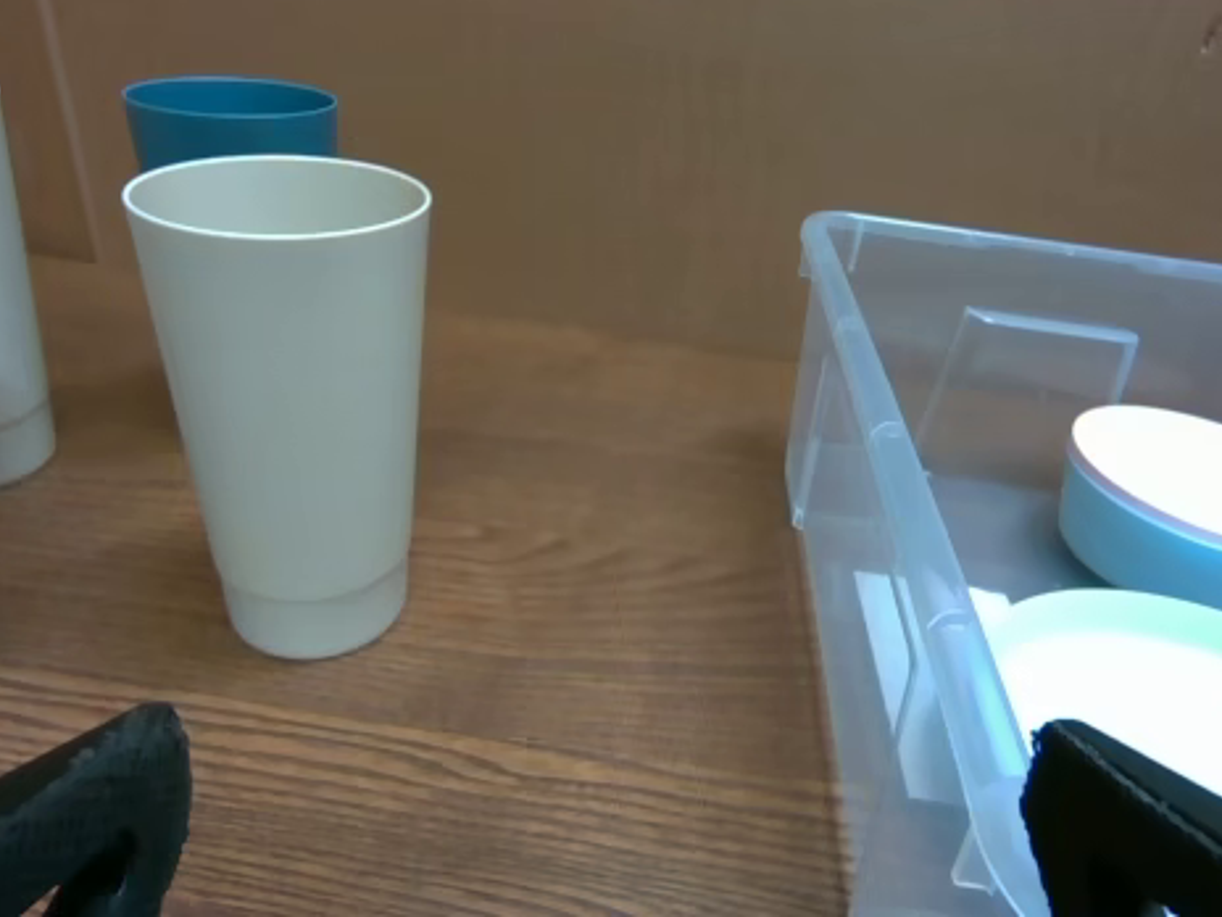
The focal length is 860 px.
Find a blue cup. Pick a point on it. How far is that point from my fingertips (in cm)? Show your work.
Where the fingertips would meet: pixel (606, 748), depth ~ 9.5 cm
Blue cup: pixel (198, 117), depth ~ 34.3 cm
Ahead = object depth - fingertip depth = 34.3 - 9.5 = 24.8 cm
Right of the fingertips ~ -16.7 cm
Down from the fingertips ~ -16.6 cm
Distance = sqrt(ahead**2 + right**2 + down**2) = sqrt(24.8**2 + (-16.7)**2 + (-16.6)**2) = 34.2 cm
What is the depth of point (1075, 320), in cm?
44.2
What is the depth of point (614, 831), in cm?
27.3
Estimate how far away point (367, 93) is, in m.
0.55
